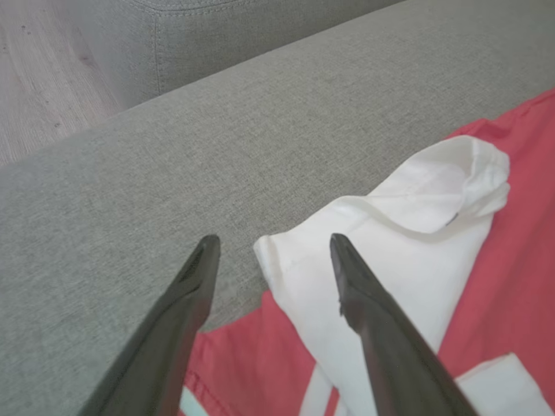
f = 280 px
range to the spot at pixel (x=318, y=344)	111 millimetres
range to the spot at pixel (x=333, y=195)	151 millimetres
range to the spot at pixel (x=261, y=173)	155 millimetres
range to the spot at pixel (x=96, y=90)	641 millimetres
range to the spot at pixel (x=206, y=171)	155 millimetres
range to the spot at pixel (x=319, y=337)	112 millimetres
